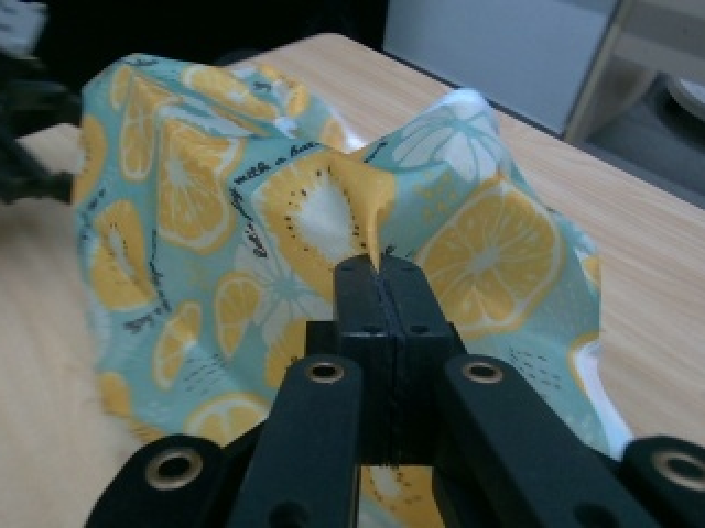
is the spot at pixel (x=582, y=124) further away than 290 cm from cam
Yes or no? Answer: no
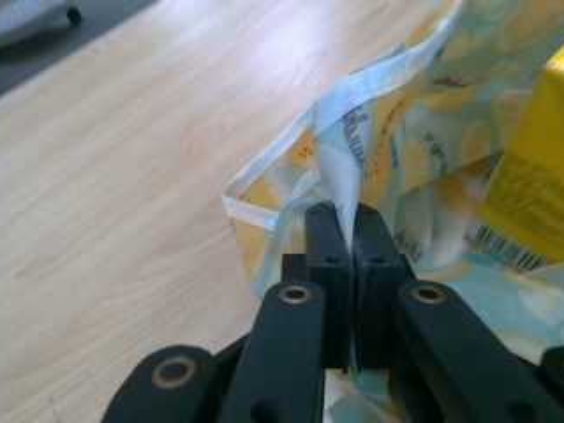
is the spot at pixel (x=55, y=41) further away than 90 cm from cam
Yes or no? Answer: yes
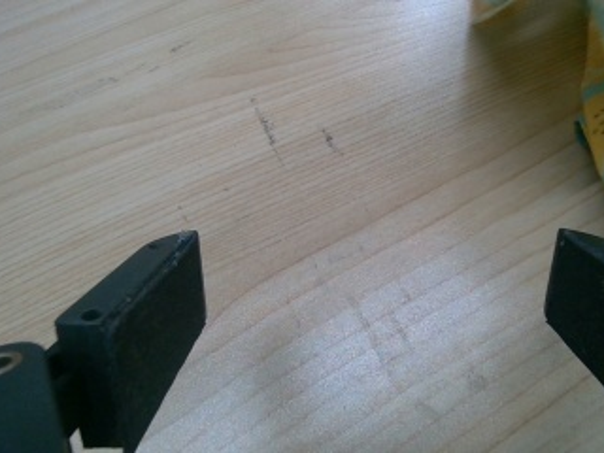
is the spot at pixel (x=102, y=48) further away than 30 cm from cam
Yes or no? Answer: no
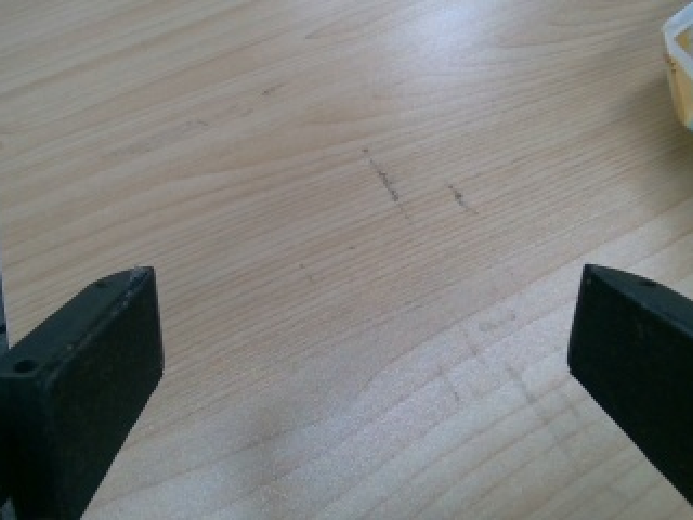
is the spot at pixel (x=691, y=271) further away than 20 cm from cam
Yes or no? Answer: no
